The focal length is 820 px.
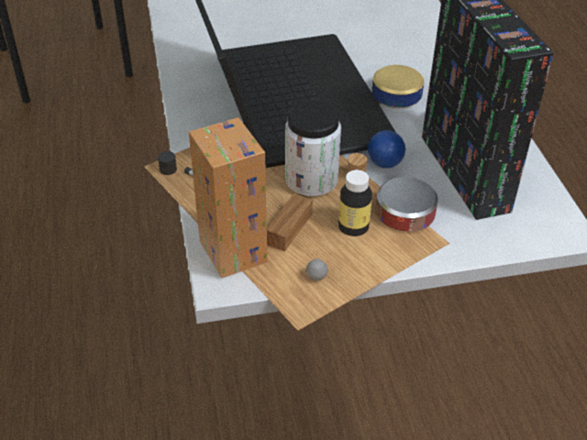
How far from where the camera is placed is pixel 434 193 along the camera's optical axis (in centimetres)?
114.7

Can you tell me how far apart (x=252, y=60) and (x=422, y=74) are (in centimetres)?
29.6

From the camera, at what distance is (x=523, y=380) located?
6.772 feet

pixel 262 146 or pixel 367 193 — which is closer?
pixel 367 193

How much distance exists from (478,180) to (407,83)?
283 mm

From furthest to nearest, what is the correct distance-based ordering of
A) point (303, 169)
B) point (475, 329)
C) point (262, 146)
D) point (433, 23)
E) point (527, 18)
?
1. point (527, 18)
2. point (475, 329)
3. point (433, 23)
4. point (262, 146)
5. point (303, 169)

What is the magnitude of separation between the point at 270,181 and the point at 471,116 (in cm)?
30.7

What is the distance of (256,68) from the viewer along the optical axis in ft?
4.64

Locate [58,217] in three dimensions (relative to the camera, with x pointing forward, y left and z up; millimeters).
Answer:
(2485, 712, 7)

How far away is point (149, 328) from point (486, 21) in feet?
4.61

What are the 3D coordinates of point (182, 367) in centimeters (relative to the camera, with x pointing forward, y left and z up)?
(208.7, 28.1, -37.4)

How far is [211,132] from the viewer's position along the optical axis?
99.3cm

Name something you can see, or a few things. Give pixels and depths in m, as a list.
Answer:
- ball [386, 149]: 1.203 m
- block [289, 222]: 1.111 m

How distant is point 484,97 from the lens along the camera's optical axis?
1.06 m

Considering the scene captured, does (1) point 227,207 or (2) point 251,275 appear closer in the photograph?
(1) point 227,207

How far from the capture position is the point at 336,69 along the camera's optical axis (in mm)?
1416

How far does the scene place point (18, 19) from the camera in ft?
10.94

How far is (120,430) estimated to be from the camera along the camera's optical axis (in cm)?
195.2
